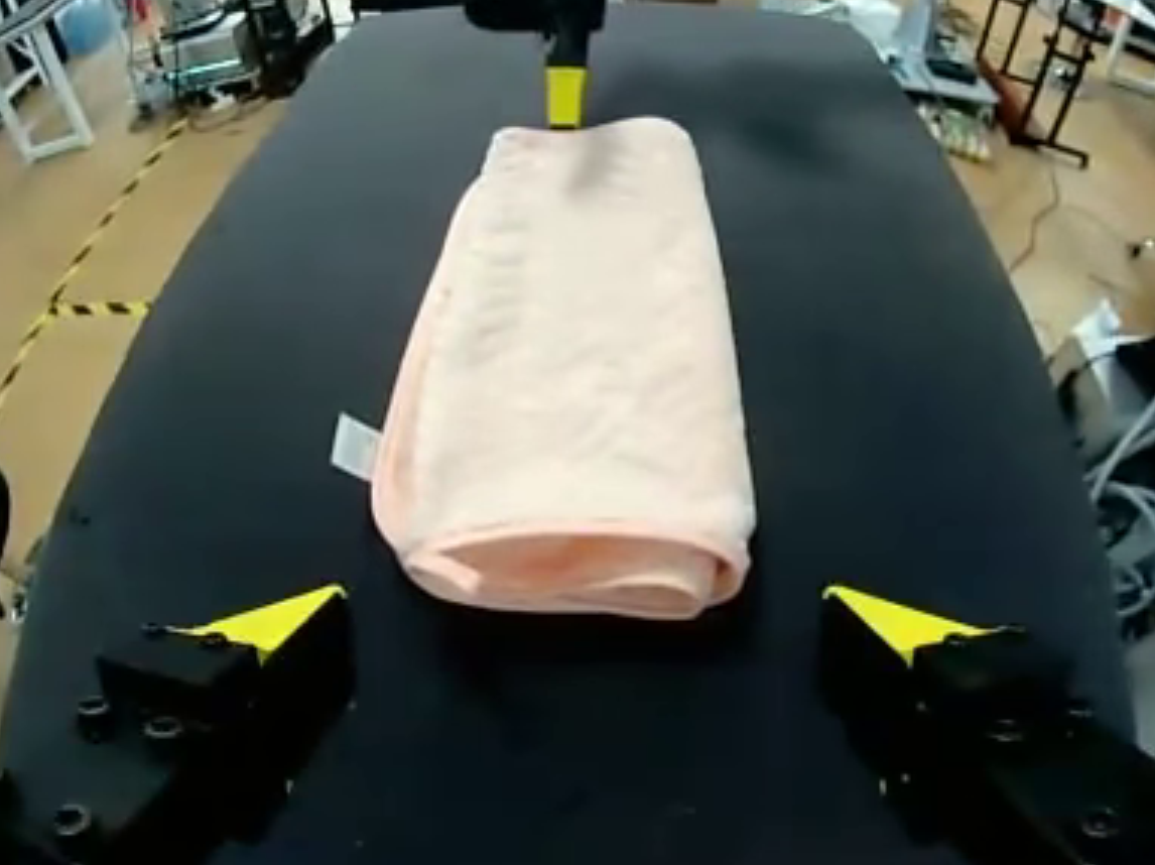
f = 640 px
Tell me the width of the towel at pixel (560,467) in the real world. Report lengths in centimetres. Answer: Somewhere near 18.8 centimetres.
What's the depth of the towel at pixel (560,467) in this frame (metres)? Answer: The towel at pixel (560,467) sits about 0.289 metres away.
